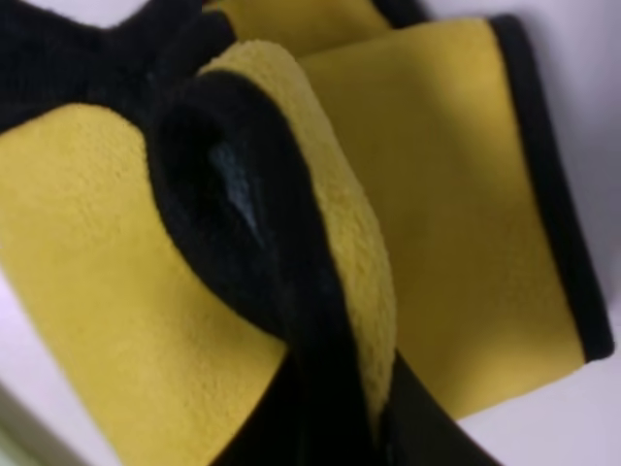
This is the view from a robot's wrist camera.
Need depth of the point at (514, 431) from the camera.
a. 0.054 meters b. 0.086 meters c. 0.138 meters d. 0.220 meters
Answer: d
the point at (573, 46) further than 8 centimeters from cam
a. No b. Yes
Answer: b
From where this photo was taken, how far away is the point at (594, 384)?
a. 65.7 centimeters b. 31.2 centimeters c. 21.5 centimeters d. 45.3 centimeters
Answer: c
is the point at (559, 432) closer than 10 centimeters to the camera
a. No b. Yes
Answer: a
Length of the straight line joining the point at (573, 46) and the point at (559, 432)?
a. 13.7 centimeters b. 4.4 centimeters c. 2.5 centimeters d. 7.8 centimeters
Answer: a
